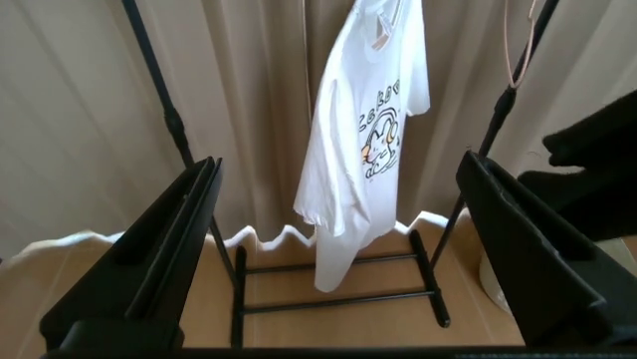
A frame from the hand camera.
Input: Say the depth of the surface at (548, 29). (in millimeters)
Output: 862
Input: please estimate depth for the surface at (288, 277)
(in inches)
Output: 52.3
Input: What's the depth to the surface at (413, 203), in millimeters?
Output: 1339
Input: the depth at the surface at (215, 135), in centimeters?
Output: 97.8
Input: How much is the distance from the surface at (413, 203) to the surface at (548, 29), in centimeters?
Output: 72.7
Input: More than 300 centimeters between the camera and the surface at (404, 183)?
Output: no
